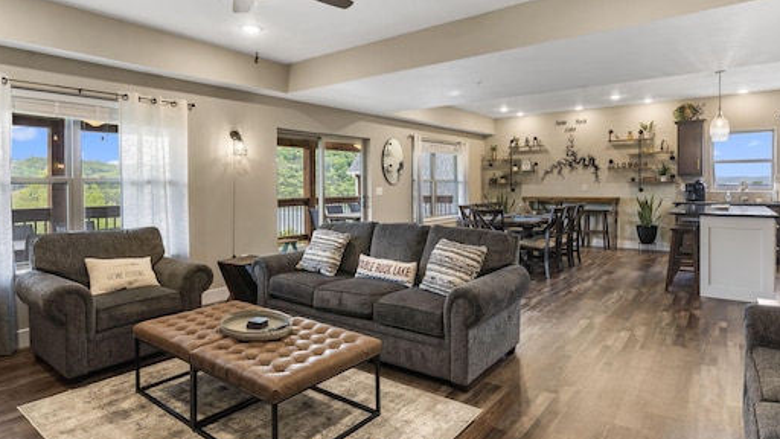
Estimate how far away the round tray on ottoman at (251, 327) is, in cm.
249.0
